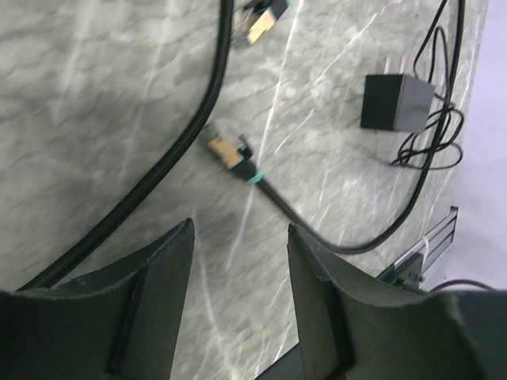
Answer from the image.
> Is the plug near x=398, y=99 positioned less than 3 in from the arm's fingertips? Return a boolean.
false
